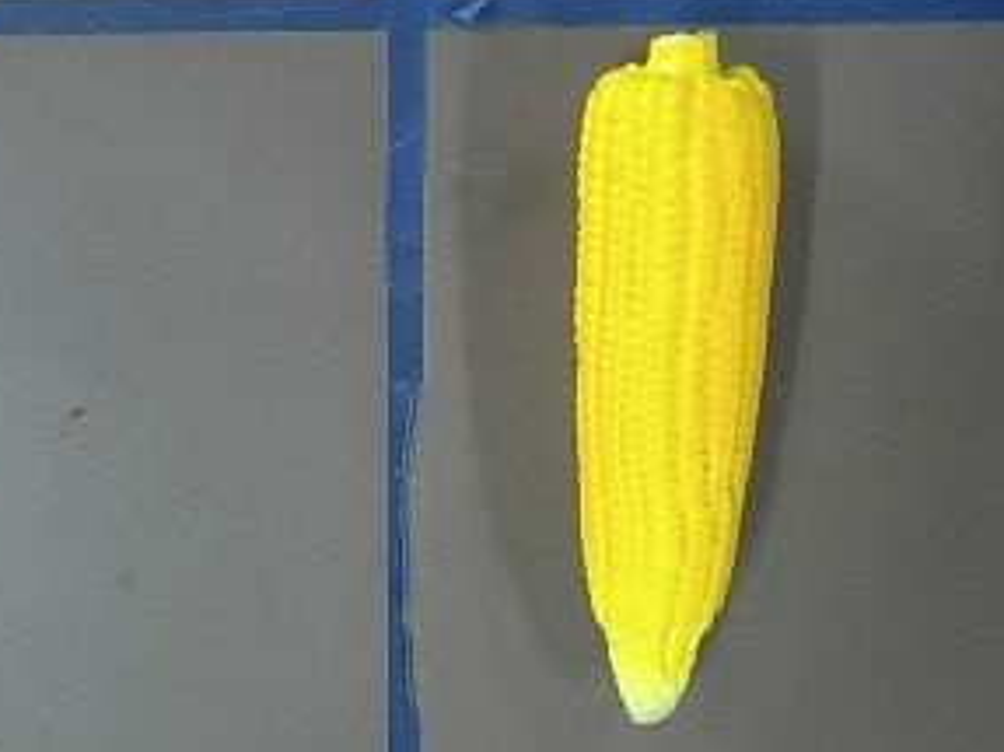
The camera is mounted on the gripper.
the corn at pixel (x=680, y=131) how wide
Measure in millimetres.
47 mm
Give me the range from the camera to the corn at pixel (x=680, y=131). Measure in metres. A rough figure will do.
0.39 m
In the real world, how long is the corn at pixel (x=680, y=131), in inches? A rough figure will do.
7 in
